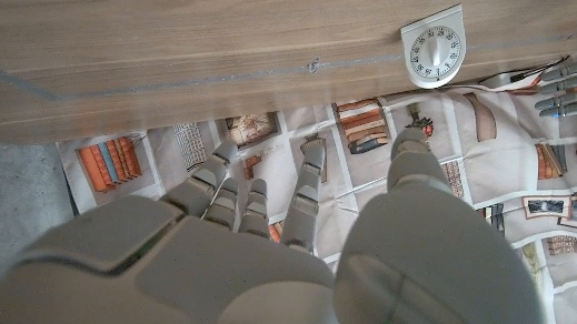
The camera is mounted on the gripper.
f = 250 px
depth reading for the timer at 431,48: 37cm
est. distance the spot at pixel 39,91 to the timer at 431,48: 54cm
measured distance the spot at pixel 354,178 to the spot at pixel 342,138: 11cm
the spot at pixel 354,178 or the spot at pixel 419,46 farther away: the spot at pixel 354,178
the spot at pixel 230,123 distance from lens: 69cm
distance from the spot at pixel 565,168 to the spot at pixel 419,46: 81cm
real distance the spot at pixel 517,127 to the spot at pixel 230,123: 88cm
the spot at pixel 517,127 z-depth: 77cm
